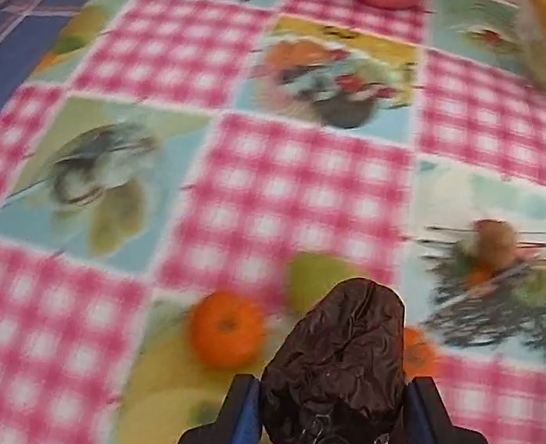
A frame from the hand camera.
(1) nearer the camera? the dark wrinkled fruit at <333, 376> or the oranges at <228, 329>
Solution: The dark wrinkled fruit, by the look of it.
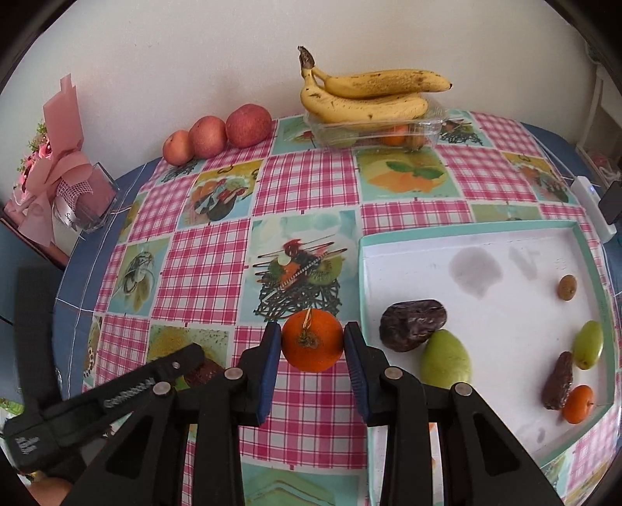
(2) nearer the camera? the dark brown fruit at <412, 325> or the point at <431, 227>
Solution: The dark brown fruit at <412, 325>, by the look of it.
